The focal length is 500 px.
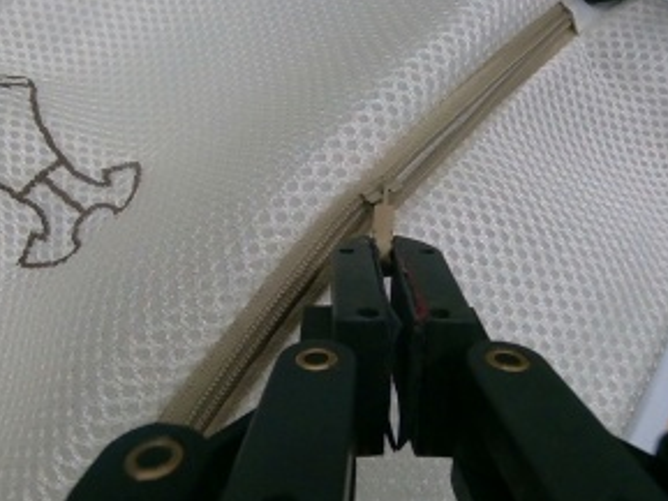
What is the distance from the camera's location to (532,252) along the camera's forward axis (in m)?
0.142

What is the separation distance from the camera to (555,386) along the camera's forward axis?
0.212 ft

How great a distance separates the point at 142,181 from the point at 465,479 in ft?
0.485

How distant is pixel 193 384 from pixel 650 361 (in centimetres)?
13.2

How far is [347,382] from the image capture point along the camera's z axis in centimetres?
6.6

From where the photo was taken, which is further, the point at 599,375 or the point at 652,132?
the point at 652,132

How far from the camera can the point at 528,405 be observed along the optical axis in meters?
0.061

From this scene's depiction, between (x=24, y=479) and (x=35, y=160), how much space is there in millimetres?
117

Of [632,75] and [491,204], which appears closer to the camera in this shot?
[491,204]

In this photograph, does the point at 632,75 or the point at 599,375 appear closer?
the point at 599,375

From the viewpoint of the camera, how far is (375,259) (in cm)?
9.8

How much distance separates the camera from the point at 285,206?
0.111 meters

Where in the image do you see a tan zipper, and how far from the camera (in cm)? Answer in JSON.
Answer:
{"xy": [468, 114], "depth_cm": 15.7}

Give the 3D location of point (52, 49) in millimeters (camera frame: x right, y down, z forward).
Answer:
(-113, -81, 200)

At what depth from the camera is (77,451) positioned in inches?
3.79

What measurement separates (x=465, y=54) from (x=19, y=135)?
15.6 cm

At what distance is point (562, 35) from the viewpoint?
0.184 m

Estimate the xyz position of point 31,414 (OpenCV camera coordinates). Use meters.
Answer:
(-0.066, 0.036, 0.109)
